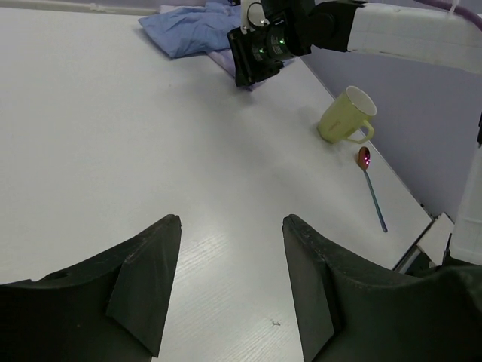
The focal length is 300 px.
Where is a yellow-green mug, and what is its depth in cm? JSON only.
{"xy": [344, 117], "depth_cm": 61.2}
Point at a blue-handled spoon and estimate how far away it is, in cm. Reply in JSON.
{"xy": [370, 188], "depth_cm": 66.2}
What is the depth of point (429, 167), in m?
0.738
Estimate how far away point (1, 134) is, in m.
0.348
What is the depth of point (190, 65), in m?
0.590
